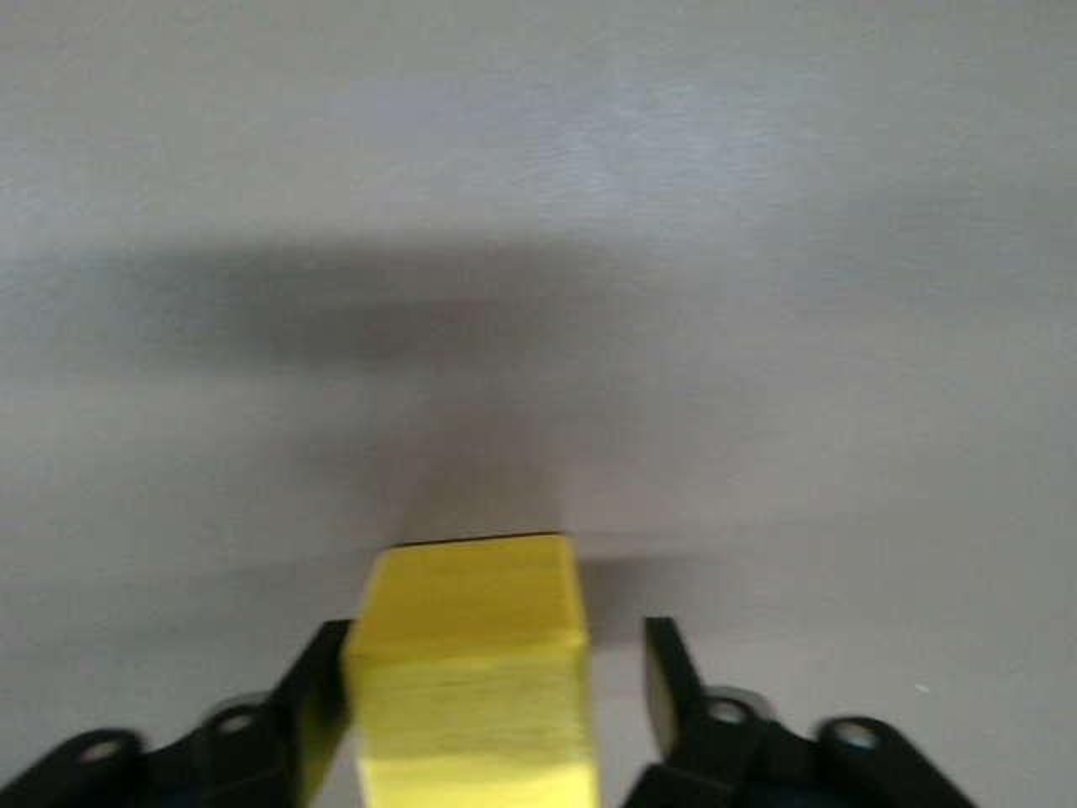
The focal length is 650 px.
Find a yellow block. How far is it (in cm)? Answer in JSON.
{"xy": [465, 648], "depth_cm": 13.3}
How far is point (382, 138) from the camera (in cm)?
14.8
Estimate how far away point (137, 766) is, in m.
0.102
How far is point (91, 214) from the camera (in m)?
0.149
